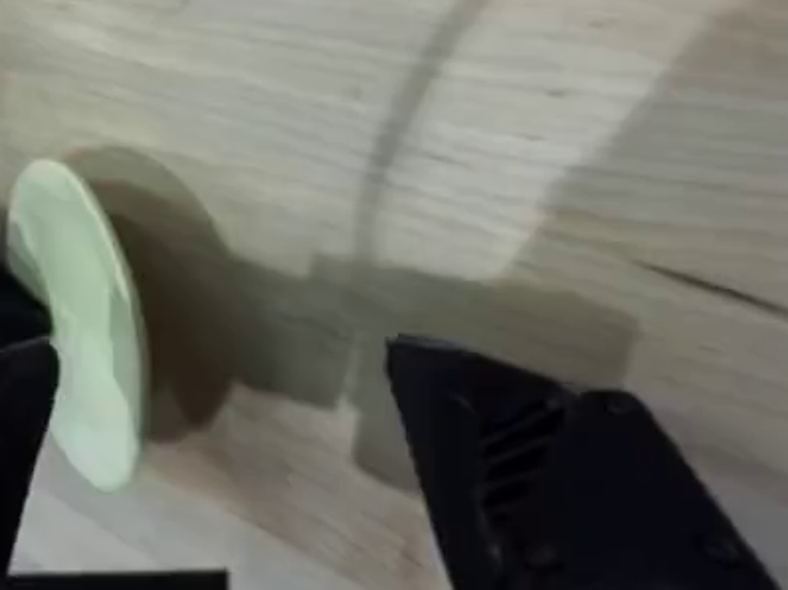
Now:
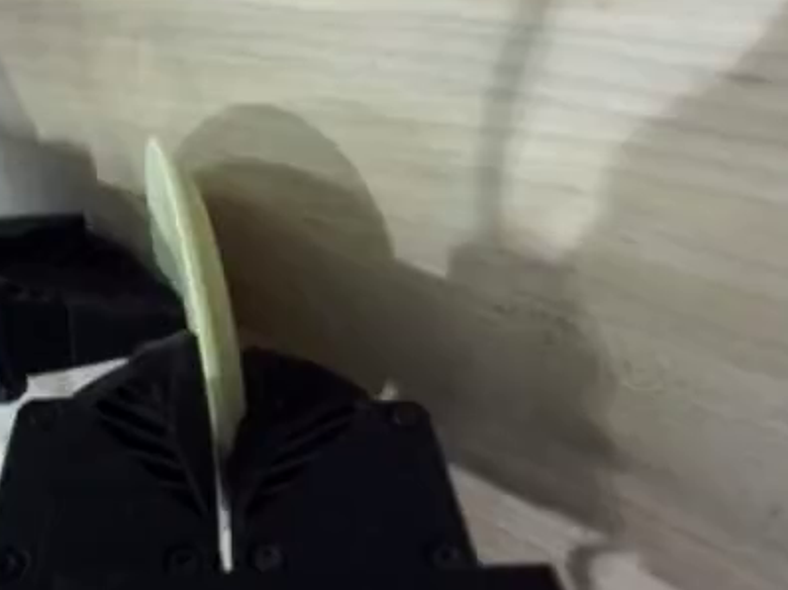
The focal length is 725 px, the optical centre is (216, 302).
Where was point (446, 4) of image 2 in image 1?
[258, 80]
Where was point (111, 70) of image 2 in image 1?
out of view
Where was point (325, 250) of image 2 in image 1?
[160, 267]
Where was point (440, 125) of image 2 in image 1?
[251, 173]
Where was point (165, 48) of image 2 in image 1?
[35, 82]
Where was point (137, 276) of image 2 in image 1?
out of view
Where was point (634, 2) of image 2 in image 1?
[383, 99]
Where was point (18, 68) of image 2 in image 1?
out of view
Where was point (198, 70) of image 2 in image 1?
[63, 105]
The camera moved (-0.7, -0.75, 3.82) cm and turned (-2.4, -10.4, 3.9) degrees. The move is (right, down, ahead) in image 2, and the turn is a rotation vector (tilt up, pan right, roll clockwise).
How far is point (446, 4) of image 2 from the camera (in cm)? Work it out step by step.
In image 1: (258, 80)
Lens distortion: small
Without the rotation = (258, 80) rotated by (2.4, 10.4, -3.9) degrees = (377, 33)
Parallax in x = 377 - 446 = -69 px
Pixels from centre = 377 - 216 = 161 px
Depth = (focal length * move right - pixels from centre * move ahead) / parallax = (725 * (-0.7) - 161 * 3.82) / (-69) = (-507.5 - 615.02) / (-69) = -1122.52 / (-69) = 16.3 cm
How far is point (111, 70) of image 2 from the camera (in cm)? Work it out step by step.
In image 1: out of view, so can't triangulate
Depth by eye: about 24.2 cm
